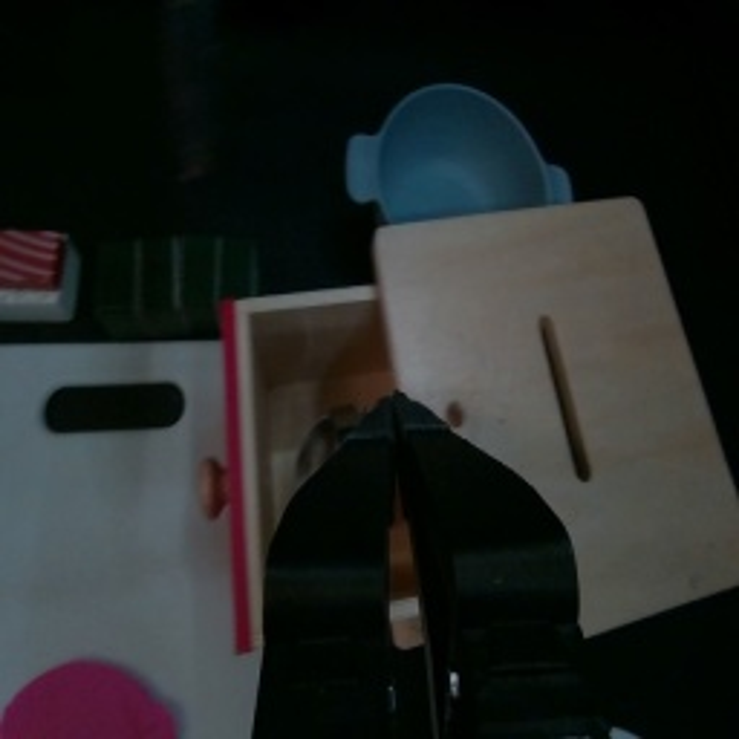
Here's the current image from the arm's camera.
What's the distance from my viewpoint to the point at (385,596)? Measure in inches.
2.8 in
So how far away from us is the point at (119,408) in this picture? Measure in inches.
11.6 in
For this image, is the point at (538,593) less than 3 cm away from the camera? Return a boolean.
false
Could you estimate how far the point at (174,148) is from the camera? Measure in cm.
35.9 cm
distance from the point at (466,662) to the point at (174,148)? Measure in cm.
37.5 cm
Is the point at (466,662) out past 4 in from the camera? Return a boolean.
false
